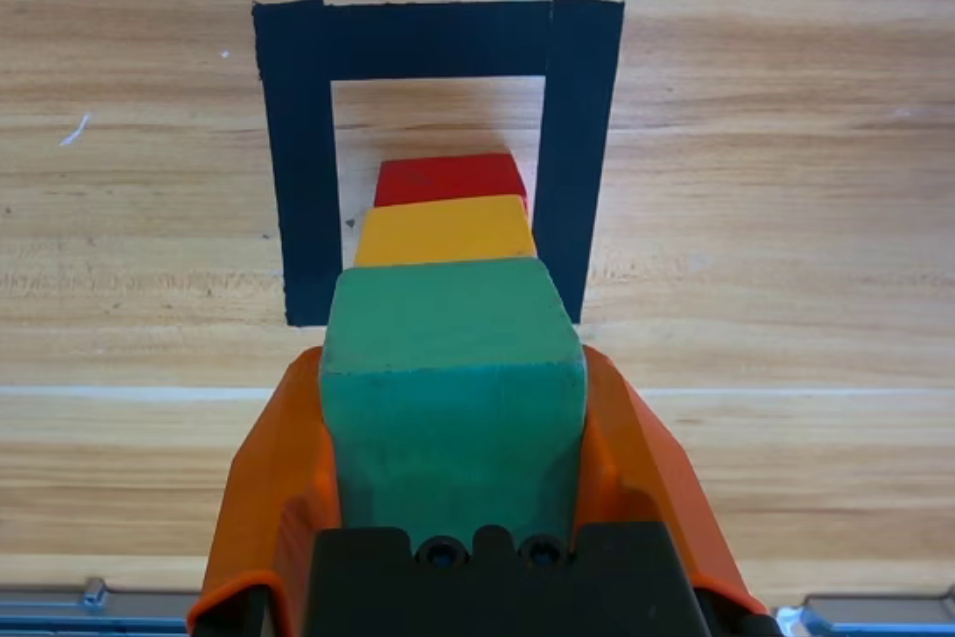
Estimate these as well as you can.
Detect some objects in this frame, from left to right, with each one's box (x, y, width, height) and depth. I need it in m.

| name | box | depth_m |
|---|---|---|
| yellow block | [355, 194, 180, 72] | 0.153 |
| red block | [374, 154, 152, 52] | 0.193 |

